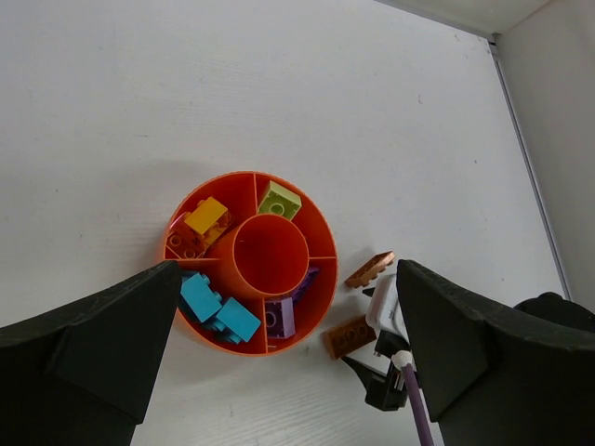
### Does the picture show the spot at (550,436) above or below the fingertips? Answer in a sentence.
In the picture, the spot at (550,436) is below the fingertips.

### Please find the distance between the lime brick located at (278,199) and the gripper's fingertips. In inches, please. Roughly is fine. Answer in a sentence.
I estimate 7 inches.

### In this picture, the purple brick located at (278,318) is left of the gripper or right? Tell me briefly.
Hmm, left.

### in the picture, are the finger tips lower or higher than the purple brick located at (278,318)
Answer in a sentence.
In the picture, the finger tips appear higher than the purple brick located at (278,318).

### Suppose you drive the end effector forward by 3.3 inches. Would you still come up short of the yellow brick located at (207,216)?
yes

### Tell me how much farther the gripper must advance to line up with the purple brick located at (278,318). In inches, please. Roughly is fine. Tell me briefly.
2 inches from the fingertips.

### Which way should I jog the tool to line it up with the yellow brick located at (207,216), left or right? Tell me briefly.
left

